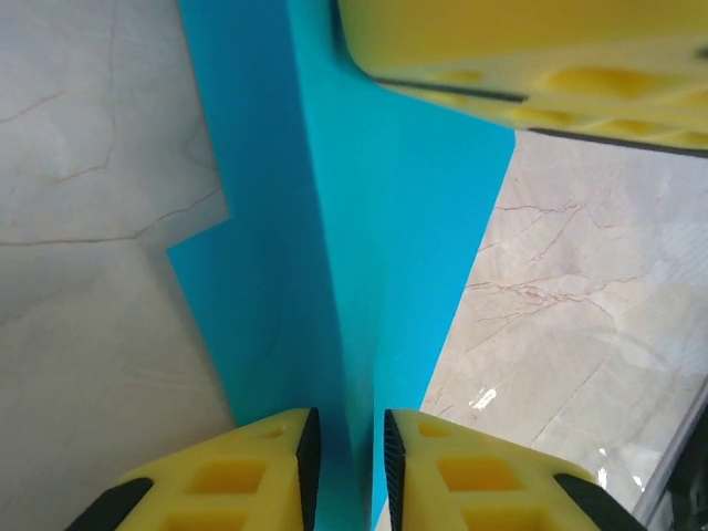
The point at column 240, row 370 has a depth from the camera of 0.082 meters.
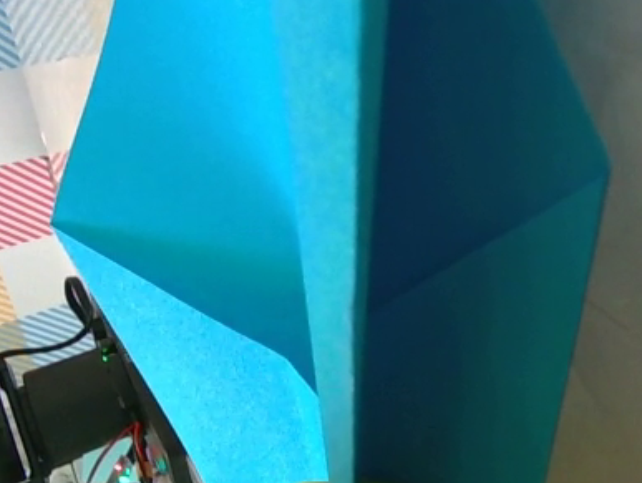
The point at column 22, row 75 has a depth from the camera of 0.606 meters.
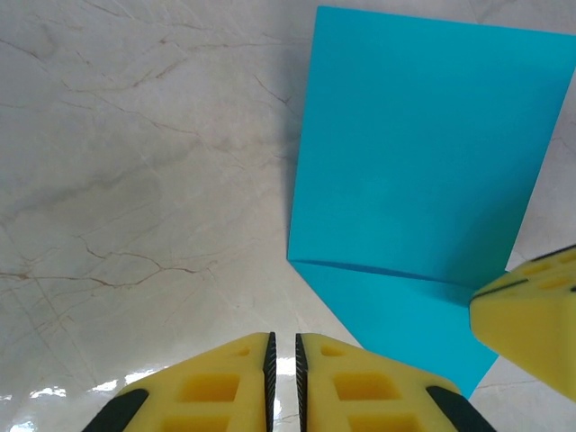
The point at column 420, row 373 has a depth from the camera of 0.067 meters.
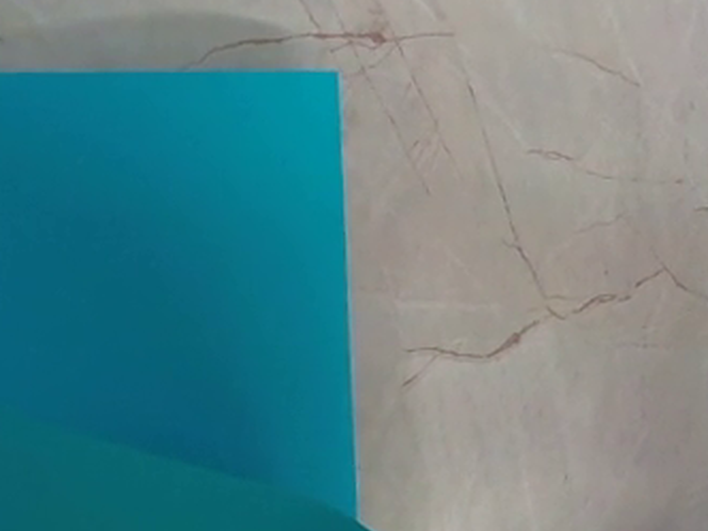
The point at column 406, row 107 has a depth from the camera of 0.121 meters.
